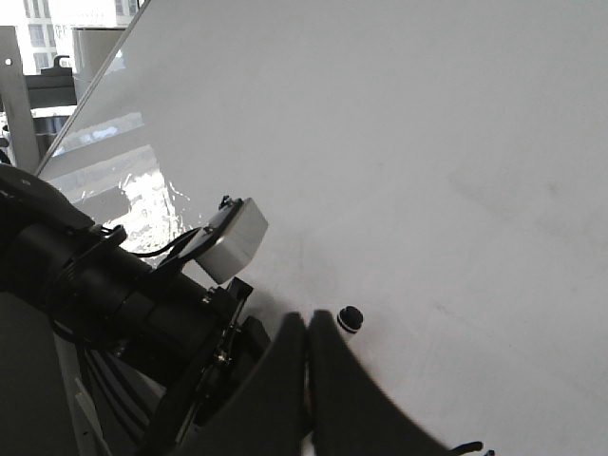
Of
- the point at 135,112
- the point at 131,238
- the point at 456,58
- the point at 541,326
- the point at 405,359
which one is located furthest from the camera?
the point at 135,112

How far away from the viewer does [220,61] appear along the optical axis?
59.7 centimetres

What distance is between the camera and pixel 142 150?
625 millimetres

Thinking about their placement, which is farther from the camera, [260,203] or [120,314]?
[260,203]

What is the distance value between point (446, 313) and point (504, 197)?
0.276ft

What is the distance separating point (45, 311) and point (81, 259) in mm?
41

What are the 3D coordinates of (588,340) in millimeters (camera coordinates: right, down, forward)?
(146, 64, 244)

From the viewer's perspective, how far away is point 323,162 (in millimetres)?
415

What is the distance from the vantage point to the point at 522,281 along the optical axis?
0.902 feet

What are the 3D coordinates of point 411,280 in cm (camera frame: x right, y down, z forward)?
(7.1, 4.3, 31.8)

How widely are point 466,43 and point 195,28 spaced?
445 millimetres

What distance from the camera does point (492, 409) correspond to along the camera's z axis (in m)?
0.258

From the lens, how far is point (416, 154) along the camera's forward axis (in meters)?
0.358

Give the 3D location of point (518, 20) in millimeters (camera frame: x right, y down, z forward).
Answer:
(156, -147, 348)

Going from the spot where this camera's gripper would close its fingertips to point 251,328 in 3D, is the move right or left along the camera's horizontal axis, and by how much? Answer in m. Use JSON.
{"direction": "left", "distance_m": 0.038}

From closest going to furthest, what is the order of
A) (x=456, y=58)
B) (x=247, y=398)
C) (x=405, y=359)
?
(x=247, y=398) → (x=405, y=359) → (x=456, y=58)

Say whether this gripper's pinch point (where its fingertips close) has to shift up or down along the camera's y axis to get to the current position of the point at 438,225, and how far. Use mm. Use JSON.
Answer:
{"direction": "up", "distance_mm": 27}

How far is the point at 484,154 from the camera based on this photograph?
32.3 centimetres

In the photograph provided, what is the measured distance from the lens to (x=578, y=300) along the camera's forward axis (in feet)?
0.834

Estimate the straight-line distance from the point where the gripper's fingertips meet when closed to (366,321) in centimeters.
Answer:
21.7

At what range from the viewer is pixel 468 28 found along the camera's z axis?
373 millimetres

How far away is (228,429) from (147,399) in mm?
588

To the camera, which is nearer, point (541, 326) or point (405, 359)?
point (541, 326)

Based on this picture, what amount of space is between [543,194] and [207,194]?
331mm

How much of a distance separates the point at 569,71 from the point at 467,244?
0.434ft

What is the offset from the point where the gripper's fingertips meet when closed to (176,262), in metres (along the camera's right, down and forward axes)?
(-0.078, -0.006, 0.158)
